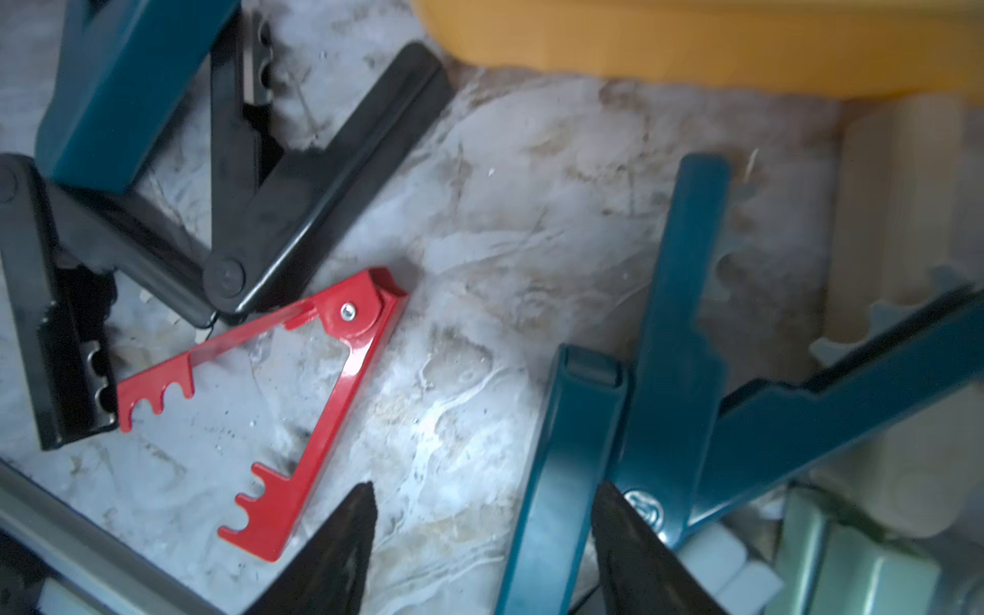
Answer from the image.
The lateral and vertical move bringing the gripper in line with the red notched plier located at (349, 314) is 6.0 centimetres left and 1.9 centimetres up.
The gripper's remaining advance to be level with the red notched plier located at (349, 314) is 6.8 centimetres.
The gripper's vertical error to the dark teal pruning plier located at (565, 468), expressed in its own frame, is 2.1 centimetres down.
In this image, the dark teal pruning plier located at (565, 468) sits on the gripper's right.
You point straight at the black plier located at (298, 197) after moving 8.3 centimetres left and 6.0 centimetres up.
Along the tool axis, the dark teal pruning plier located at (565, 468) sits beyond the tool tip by 2.8 centimetres.
